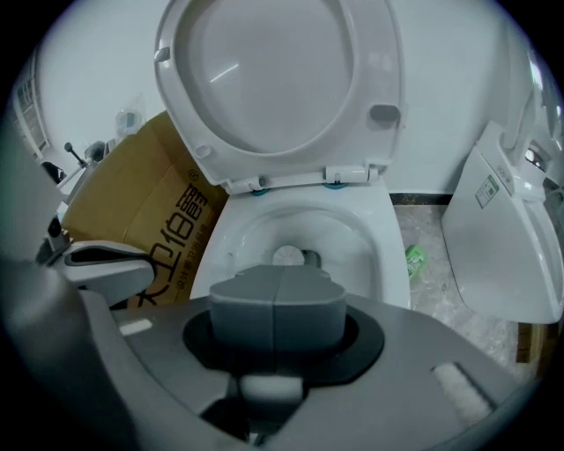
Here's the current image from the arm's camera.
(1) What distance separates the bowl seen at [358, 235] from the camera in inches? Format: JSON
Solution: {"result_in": 9.6}
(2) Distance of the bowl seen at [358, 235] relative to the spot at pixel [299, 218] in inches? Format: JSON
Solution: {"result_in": 5.4}
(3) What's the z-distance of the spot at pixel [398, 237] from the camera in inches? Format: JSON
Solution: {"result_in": 6.4}
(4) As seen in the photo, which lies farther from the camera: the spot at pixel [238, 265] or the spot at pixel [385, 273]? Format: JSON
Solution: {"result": "spot at pixel [238, 265]"}
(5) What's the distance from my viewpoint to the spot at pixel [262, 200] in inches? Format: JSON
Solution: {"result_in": 11.4}
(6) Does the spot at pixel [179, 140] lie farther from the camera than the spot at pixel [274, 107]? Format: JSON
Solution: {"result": true}
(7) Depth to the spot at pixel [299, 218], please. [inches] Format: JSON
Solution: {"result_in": 12.3}
